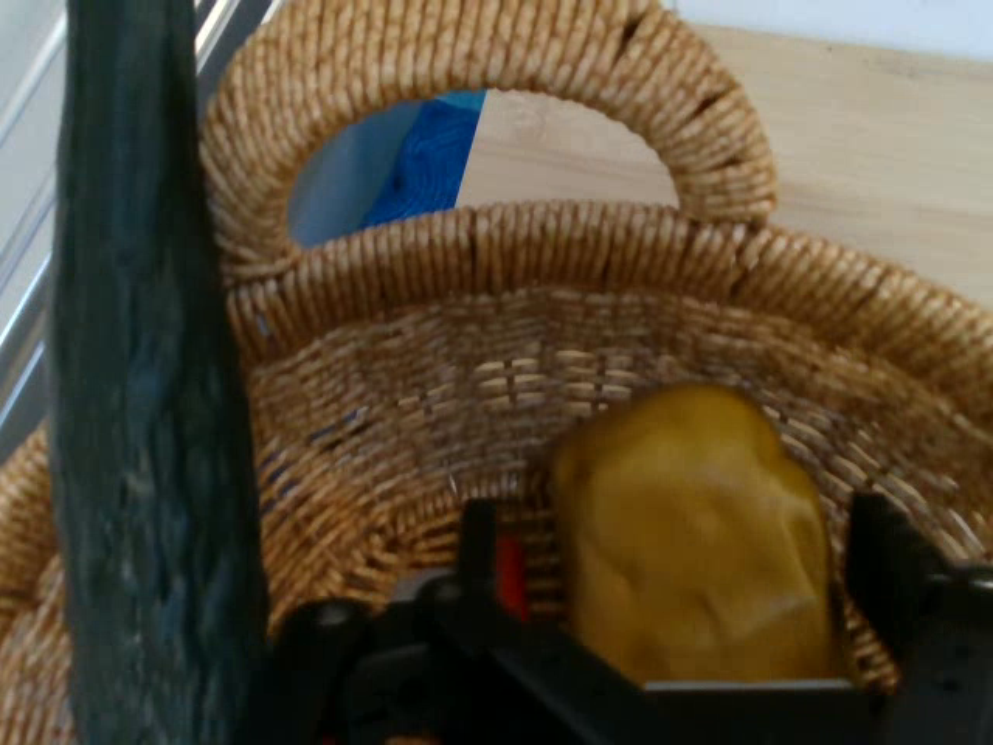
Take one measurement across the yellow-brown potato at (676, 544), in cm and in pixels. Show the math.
Real size: about 5.0 cm
Endpoints: (564, 562), (826, 521)
Apparent size = sqrt((826 - 564)^2 + (562 - 521)^2) = 265 px
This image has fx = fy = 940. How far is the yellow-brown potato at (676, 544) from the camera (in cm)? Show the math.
Depth = focal length * real size / apparent size = 940 * 5.0 / 265 = 17.7 cm
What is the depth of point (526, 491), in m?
0.23
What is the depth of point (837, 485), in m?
0.20
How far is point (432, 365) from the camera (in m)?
0.21
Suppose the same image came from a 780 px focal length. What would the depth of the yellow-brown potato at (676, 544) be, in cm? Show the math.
Depth = focal length * real size / apparent size = 780 * 5.0 / 265 = 14.7 cm
